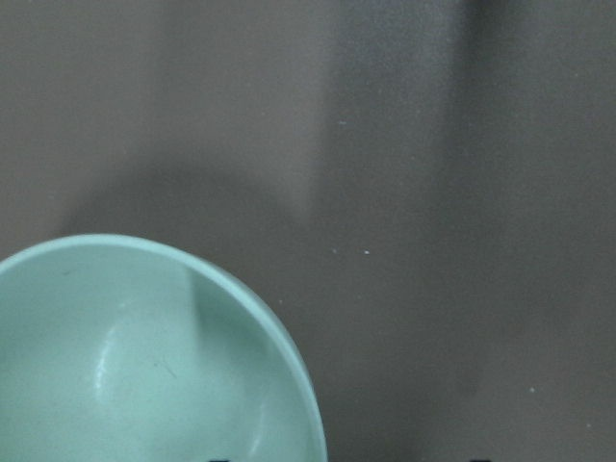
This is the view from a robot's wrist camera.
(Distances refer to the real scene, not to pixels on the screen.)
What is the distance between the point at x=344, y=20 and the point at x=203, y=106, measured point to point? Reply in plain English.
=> The direct distance between the point at x=344, y=20 and the point at x=203, y=106 works out to 70 mm.
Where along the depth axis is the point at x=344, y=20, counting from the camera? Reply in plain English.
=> In camera coordinates, the point at x=344, y=20 has a depth of 186 mm.
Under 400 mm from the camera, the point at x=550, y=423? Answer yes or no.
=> Yes
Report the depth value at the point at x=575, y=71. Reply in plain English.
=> The camera sees the point at x=575, y=71 at a depth of 177 mm.
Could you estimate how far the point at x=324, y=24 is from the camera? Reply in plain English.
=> The distance between the camera and the point at x=324, y=24 comes out to 187 mm.
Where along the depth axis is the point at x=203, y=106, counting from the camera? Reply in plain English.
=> The estimated depth of the point at x=203, y=106 from the camera is 193 mm.
